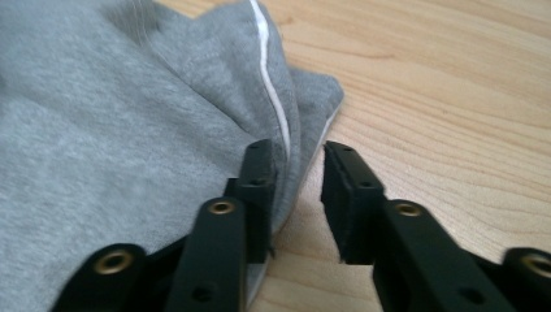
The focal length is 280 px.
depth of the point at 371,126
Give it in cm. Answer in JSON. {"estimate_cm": 14.5}
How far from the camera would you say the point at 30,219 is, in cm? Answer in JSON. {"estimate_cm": 10.4}
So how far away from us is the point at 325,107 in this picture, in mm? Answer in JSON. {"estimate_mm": 133}
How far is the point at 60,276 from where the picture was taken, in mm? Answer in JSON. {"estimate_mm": 95}
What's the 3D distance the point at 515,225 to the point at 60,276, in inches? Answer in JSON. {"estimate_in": 7.2}
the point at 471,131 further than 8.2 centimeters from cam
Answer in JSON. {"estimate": true}
